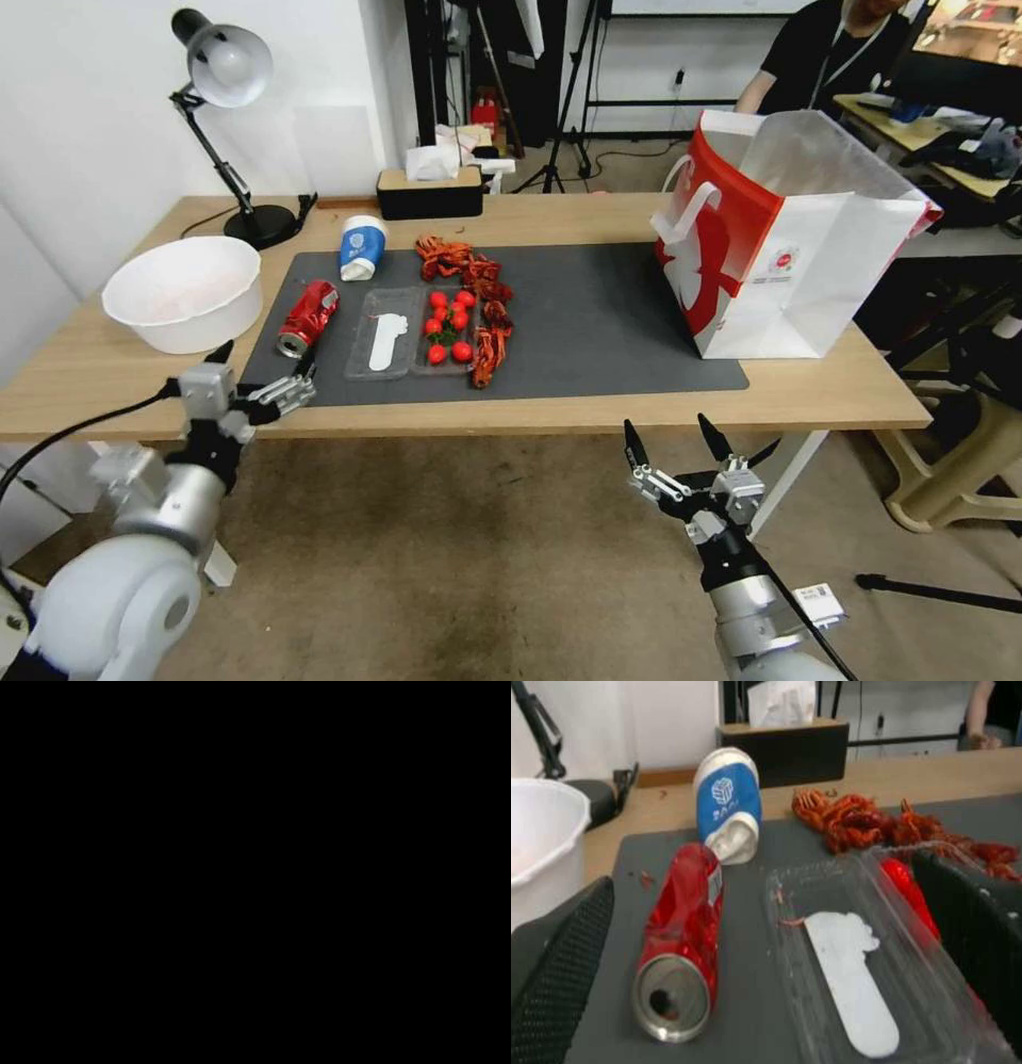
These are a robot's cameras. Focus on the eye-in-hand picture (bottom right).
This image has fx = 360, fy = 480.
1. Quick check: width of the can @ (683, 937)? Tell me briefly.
It's about 5.5 cm across.
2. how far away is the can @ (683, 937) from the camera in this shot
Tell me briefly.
The depth is 24.8 cm.
